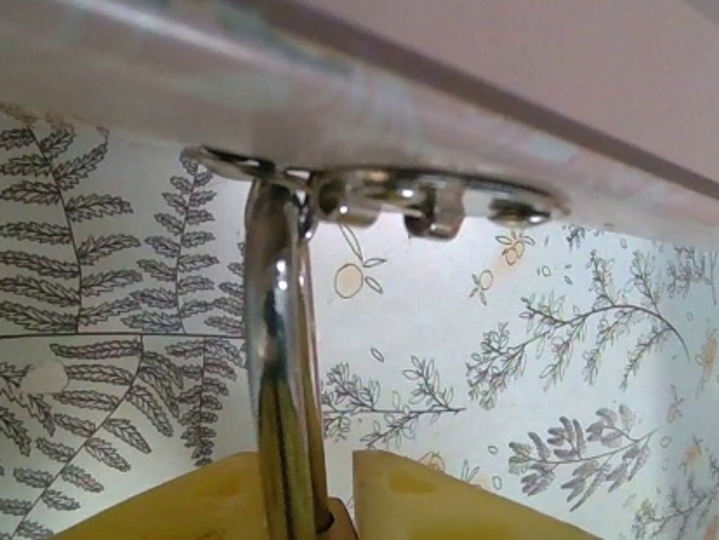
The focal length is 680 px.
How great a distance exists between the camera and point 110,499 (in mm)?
119

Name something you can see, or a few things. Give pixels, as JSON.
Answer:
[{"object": "small silver hasp", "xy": [414, 193]}, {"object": "tiny brass-gold padlock", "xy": [277, 325]}]

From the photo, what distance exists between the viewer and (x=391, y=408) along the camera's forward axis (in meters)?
0.170

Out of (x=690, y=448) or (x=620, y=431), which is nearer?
(x=620, y=431)

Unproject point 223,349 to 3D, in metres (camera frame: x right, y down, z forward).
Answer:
(-0.027, 0.015, 0.131)

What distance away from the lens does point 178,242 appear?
0.120 metres

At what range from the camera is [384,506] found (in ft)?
0.249

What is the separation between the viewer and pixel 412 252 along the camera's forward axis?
166 millimetres

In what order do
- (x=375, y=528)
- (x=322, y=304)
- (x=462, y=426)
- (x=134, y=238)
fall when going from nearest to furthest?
(x=375, y=528) < (x=134, y=238) < (x=322, y=304) < (x=462, y=426)

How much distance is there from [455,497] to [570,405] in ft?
0.553

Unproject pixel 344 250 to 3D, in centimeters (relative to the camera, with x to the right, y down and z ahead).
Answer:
(-0.3, -0.4, 15.0)

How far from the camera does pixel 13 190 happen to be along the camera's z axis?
9.9cm

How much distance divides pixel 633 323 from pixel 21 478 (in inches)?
8.64

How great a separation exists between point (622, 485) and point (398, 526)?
23.3 cm

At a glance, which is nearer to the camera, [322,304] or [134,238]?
[134,238]

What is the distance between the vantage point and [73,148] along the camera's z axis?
104 mm

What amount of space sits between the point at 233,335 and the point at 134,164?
0.040m

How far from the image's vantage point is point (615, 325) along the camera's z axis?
0.250 meters
